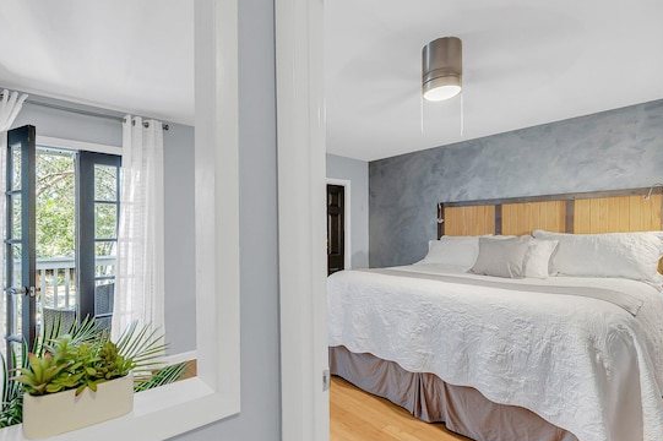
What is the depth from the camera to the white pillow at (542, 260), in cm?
285.4
